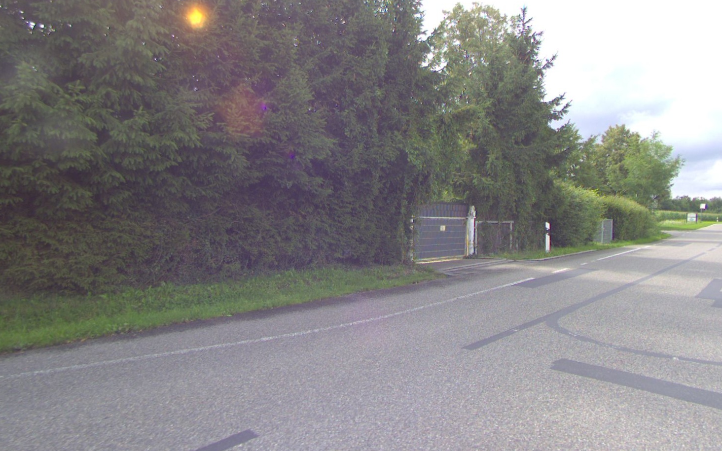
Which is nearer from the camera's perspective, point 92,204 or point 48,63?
point 48,63

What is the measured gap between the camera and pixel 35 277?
22.7 feet

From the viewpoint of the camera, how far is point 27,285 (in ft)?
22.9

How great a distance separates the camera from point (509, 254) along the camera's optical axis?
16.7 m

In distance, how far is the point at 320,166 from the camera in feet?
37.1

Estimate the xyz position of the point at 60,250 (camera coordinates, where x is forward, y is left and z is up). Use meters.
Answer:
(7.11, 4.60, -0.36)

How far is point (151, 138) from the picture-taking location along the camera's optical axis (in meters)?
7.09

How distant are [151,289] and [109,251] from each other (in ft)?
3.01

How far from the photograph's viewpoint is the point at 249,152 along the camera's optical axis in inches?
362

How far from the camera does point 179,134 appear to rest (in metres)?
7.22

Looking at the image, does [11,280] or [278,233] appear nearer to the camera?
[11,280]

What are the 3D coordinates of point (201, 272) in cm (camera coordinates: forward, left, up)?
(920, 308, -87)

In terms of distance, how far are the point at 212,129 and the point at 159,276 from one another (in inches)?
109

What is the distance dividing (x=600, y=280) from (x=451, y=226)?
6.09m

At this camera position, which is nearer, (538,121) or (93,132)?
(93,132)

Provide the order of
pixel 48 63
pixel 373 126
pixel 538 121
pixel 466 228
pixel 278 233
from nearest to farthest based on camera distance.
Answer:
pixel 48 63 → pixel 278 233 → pixel 373 126 → pixel 466 228 → pixel 538 121

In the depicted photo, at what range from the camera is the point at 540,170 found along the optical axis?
63.2 feet

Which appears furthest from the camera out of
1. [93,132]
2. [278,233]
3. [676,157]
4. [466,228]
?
[676,157]

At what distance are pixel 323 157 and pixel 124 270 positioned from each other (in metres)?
4.76

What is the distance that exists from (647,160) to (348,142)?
28.3 metres

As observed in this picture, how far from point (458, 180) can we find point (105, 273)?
12.5m

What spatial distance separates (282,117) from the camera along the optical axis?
28.5 ft

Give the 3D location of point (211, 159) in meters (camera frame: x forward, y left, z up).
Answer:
(8.11, 2.56, 1.08)
